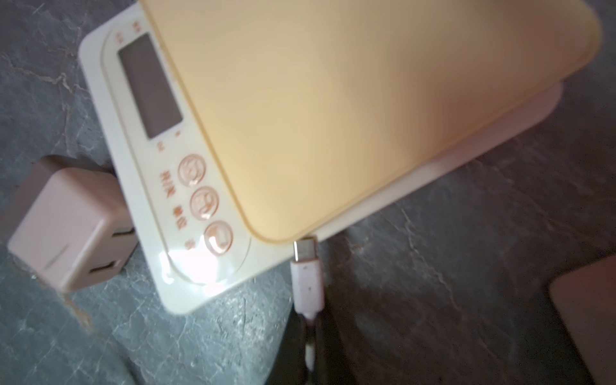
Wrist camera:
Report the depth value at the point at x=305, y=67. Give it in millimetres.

I'd estimate 82 millimetres.

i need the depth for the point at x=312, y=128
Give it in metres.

I'd estimate 0.079 metres.

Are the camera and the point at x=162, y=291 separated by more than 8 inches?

No

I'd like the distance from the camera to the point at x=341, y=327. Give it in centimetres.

Close to 9.7 centimetres.

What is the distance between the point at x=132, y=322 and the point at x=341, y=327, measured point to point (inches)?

Somewhere around 4.1 inches.

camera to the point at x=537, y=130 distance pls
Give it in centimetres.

It's 9.5 centimetres away.

